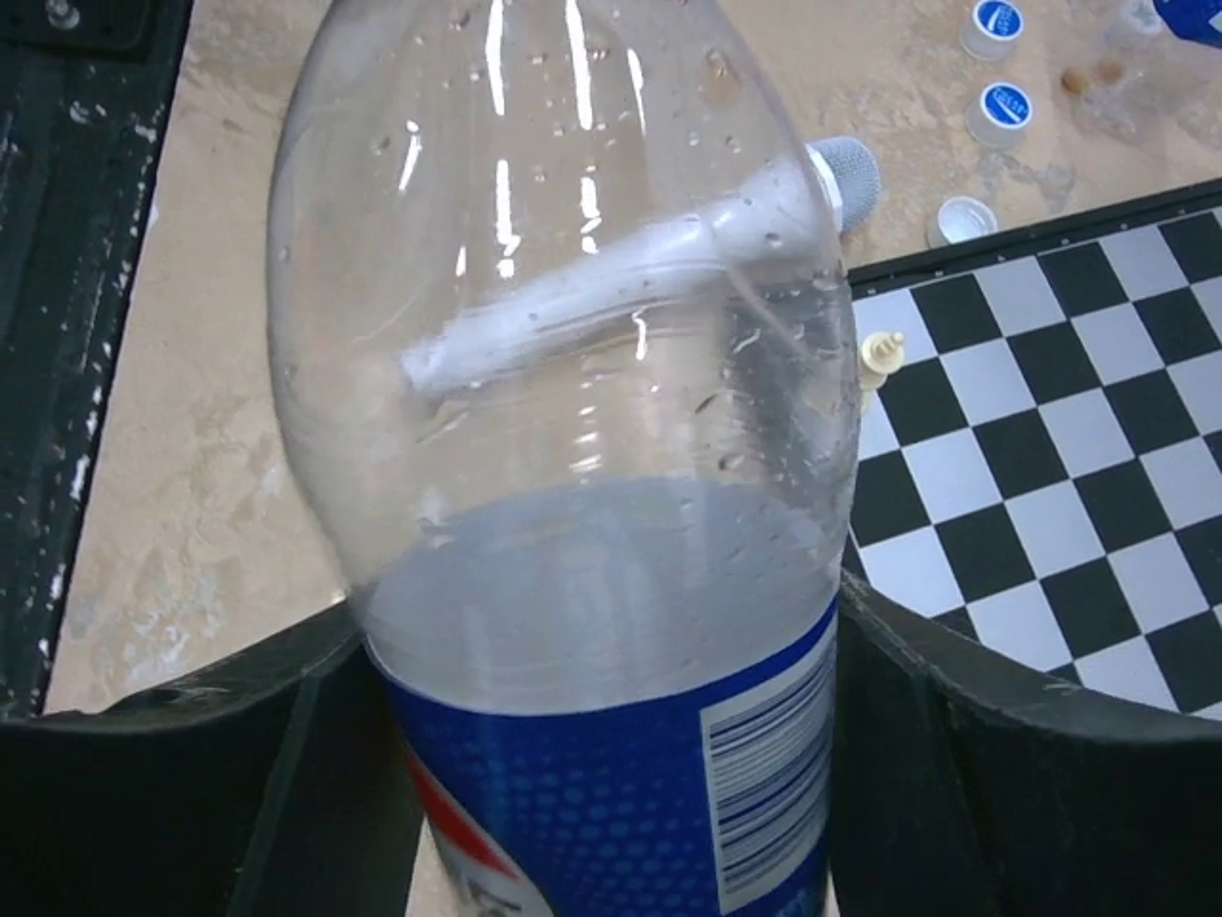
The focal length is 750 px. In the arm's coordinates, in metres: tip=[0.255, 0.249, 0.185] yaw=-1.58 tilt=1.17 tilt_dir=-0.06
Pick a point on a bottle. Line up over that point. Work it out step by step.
Bottle: pixel (625, 577)
Going straight down, the gripper lands at: (574, 629)
Gap right in the picture ≈ -0.007 m, ignoring height (the point only appears right of the landing spot because of the viewpoint)
Gap up in the picture ≈ -0.014 m, ignoring height (the point only appears above the landing spot because of the viewpoint)
Picture right, in the arm's axes = (cos(yaw), sin(yaw)) = (cos(-1.58), sin(-1.58)) = (-0.009, -1.000)
Picture up, in the arm's axes = (-sin(yaw), cos(yaw)) = (1.000, -0.009)
Move = gap right * picture right + gap up * picture up = -0.007 * (-0.009, -1.000) + (-0.014) * (1.000, -0.009) = (-0.014, 0.007) m
New position = tip + move = (0.255, 0.249) + (-0.014, 0.007) = (0.241, 0.256) m
Distance to move = sqrt((-0.014)^2 + 0.007^2) = 0.016 m
Lined up before moving (within 0.02 m)? 0.016 < 0.02, so yes
